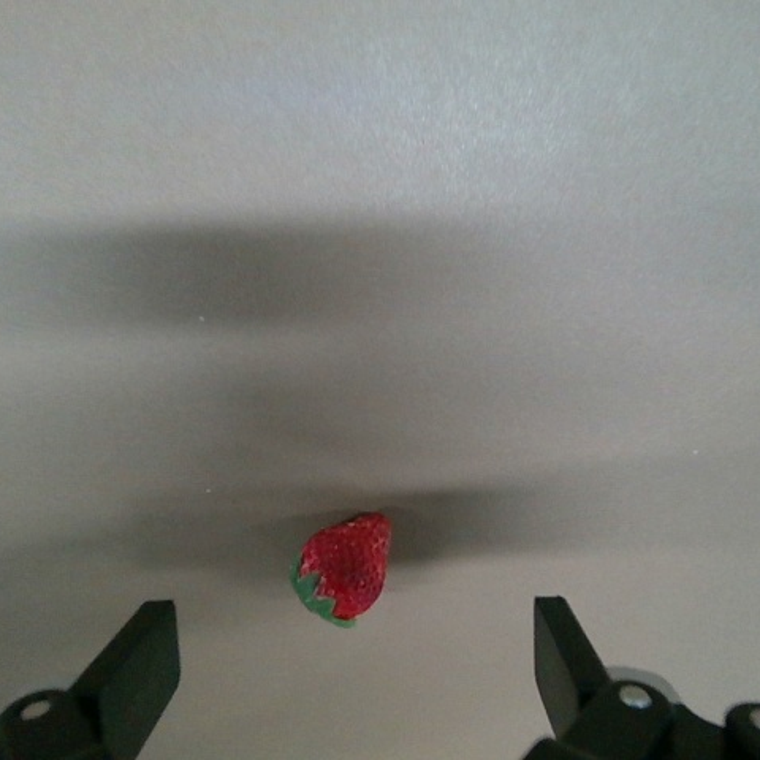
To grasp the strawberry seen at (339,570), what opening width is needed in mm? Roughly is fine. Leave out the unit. 28
